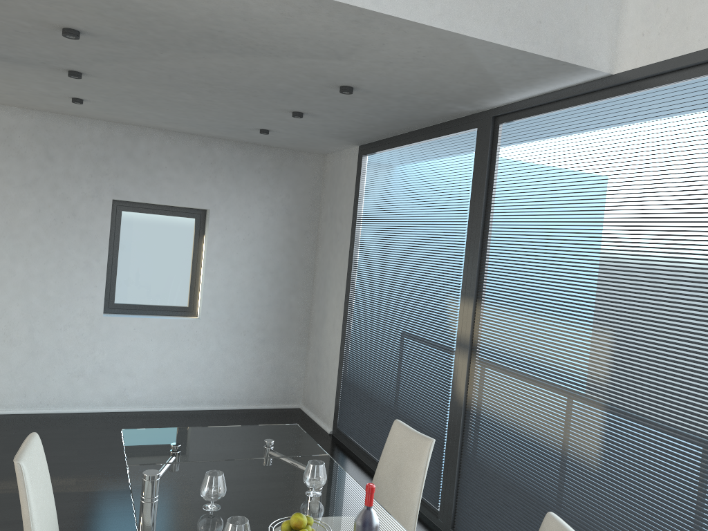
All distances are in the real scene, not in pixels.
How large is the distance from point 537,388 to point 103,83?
3355mm

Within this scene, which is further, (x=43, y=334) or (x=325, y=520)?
(x=43, y=334)

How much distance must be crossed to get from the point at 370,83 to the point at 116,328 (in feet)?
12.0

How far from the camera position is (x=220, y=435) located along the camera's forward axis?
10.3 ft

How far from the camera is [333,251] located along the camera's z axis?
238 inches

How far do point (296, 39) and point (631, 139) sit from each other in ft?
5.30

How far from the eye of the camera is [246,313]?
6268mm

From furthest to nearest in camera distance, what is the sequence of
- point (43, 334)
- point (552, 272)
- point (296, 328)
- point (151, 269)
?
point (296, 328) → point (151, 269) → point (43, 334) → point (552, 272)

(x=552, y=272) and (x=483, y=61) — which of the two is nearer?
(x=483, y=61)

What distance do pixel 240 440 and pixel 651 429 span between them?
6.28ft

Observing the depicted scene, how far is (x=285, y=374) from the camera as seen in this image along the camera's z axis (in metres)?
6.48

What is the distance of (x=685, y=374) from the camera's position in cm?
245

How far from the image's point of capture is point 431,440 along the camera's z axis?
8.80ft

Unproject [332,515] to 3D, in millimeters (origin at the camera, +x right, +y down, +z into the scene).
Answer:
(-83, 958, 2350)

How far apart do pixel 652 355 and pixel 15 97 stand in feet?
16.1

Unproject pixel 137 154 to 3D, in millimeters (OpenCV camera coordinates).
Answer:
(-2034, -1041, 5754)

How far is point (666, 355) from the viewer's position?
254 centimetres

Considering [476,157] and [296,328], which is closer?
[476,157]

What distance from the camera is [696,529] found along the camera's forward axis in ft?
7.74

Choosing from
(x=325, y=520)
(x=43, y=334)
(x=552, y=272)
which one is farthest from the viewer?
(x=43, y=334)

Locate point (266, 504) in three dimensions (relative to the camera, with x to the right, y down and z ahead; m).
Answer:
(-0.34, 0.93, 2.39)

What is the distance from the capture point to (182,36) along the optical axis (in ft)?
9.71

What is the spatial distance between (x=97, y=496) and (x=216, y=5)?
315 cm
